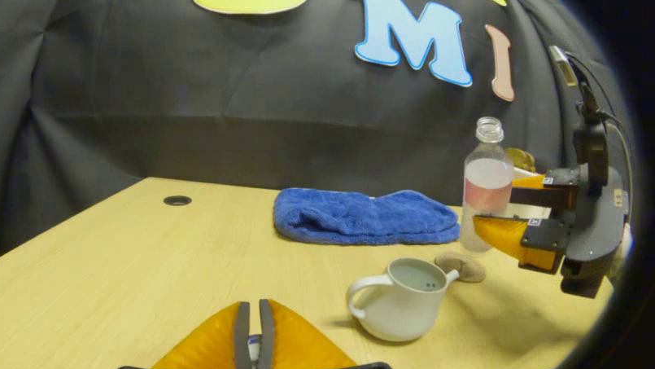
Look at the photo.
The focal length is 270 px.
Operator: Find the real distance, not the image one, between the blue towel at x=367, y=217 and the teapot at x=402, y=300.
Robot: Between the blue towel at x=367, y=217 and the teapot at x=402, y=300, the distance is 26.2 cm.
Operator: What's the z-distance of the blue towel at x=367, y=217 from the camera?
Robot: From the viewpoint of this photo, the blue towel at x=367, y=217 is 45.6 cm away.
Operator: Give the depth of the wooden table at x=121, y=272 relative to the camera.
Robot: Along the camera's viewing axis, the wooden table at x=121, y=272 is 20.8 cm out.
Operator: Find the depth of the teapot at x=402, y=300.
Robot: From the viewpoint of this photo, the teapot at x=402, y=300 is 19.8 cm away.
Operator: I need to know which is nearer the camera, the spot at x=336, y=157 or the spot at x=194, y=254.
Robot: The spot at x=336, y=157 and the spot at x=194, y=254 differ in depth, and the closer of them is the spot at x=194, y=254.
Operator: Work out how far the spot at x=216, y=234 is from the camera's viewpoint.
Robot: The range from the camera to the spot at x=216, y=234 is 36.3 cm.
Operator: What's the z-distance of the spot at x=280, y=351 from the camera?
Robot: Relative to the camera, the spot at x=280, y=351 sits at a depth of 8.3 cm.
